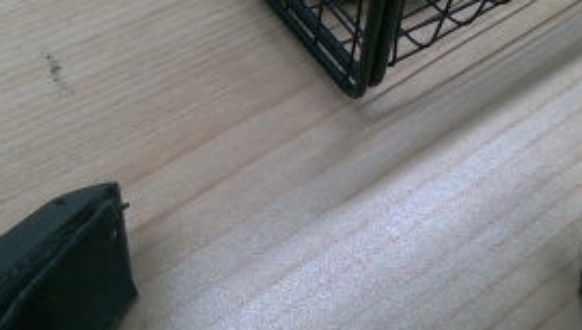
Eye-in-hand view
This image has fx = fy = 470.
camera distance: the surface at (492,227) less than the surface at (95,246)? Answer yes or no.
no
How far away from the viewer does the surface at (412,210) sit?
approx. 10.4 cm
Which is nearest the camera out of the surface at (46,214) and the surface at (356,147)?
the surface at (46,214)
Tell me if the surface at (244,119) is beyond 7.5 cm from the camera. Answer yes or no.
yes
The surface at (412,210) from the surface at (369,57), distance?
approx. 3.5 cm
